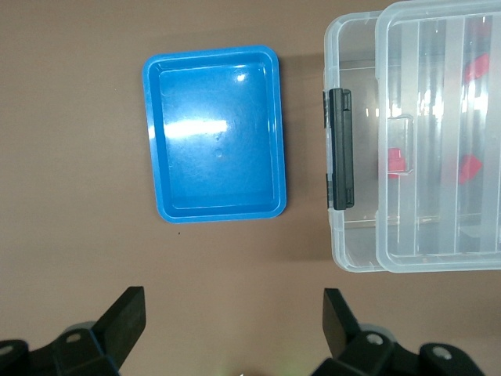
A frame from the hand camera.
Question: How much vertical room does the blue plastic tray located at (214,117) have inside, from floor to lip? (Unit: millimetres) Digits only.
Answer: 28

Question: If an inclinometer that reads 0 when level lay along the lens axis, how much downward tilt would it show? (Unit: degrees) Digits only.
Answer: 82

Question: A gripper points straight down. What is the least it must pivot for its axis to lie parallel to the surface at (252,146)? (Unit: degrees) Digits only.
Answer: 90

